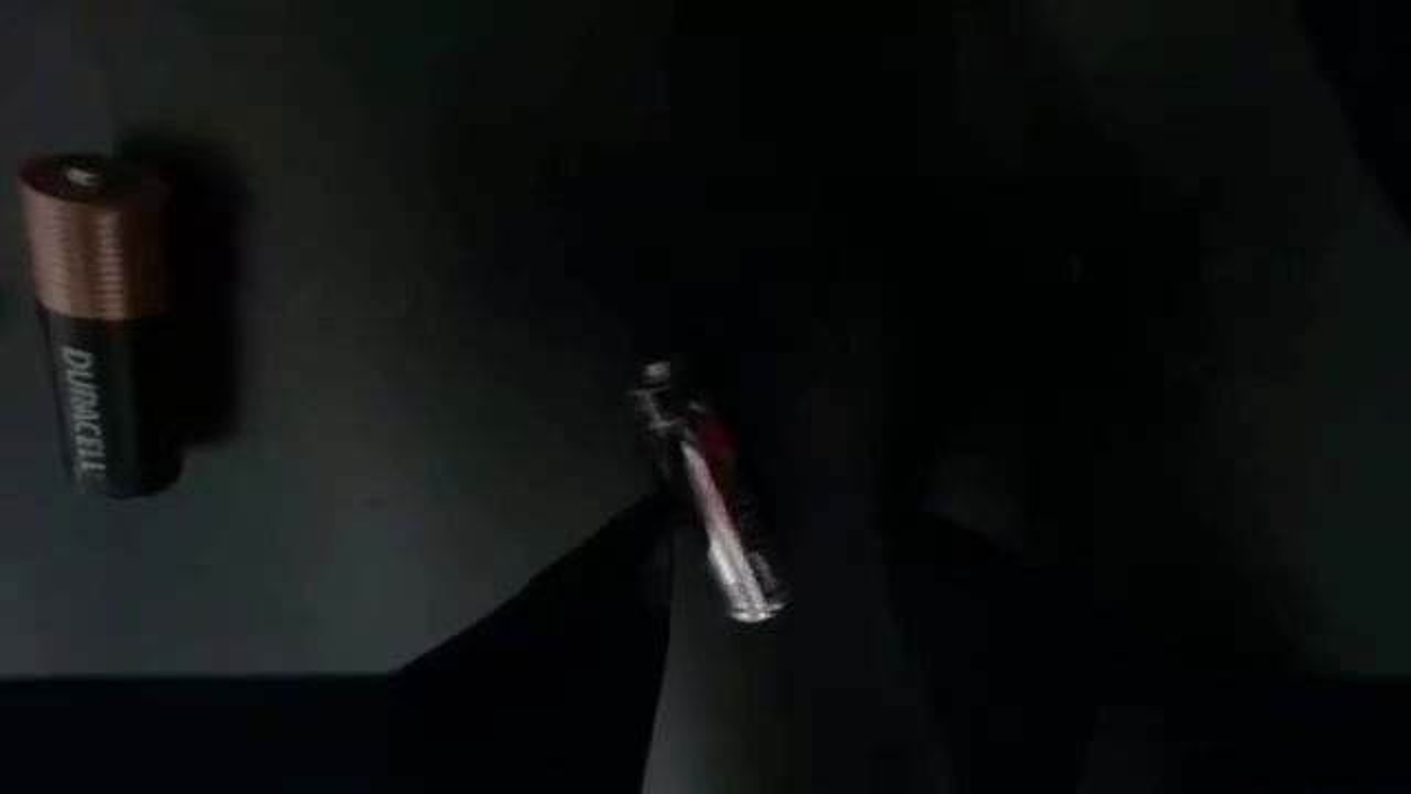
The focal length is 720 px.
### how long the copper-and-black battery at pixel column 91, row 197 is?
5.1 centimetres.

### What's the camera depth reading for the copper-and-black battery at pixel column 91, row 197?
8.7 centimetres.

